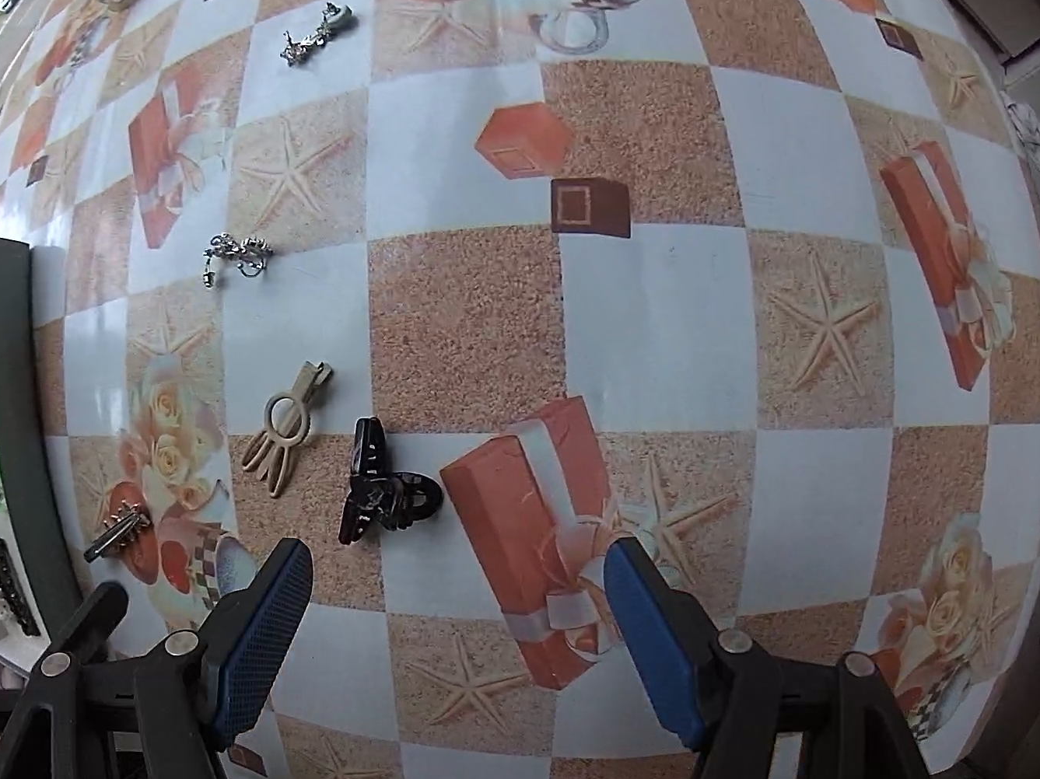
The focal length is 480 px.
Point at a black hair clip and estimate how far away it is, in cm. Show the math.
Location: (389, 497)
Edge pixels: (349, 479), (443, 494)
Size in pixels = √((443 - 349)² + (494 - 479)²) = 95 px
True size ≈ 3.1 cm
Distance = focal length × true size / size in pixels = 480 × 3.1 / 95 = 15.7 cm
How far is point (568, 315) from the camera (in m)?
0.143
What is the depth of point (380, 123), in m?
0.148
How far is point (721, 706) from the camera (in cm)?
5.8
